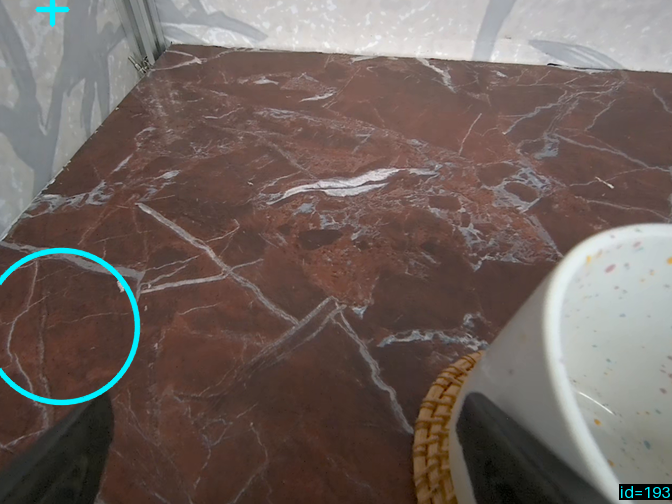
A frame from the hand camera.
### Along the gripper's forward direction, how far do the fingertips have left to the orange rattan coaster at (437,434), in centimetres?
3.3

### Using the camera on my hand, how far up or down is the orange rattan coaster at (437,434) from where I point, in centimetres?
5.7 down

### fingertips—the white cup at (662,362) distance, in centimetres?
12.0

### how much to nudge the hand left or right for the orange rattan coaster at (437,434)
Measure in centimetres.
6.4 to the right

